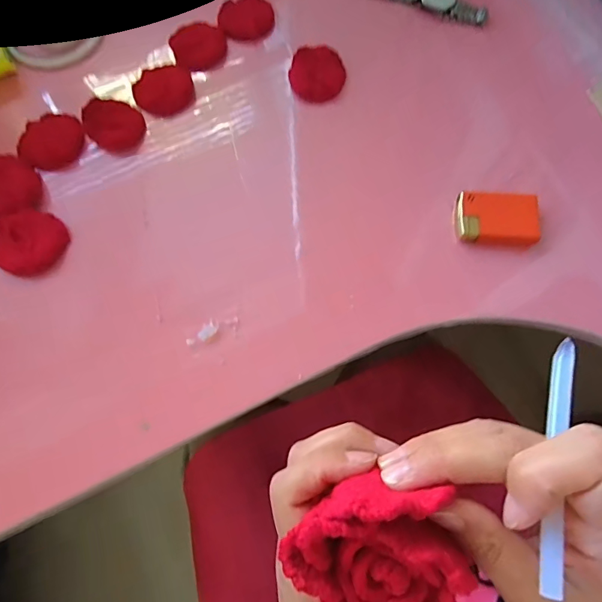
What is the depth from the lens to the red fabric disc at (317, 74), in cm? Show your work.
Edge pixels: (288, 76), (346, 76)
True span across the view ~ 5.0 cm
Apparent span = 346 - 288 = 58 px
Focal length ~ 430 px
Distance from the camera = focal length * true span / apparent span = 430 * 5.0 / 58 = 37.1 cm
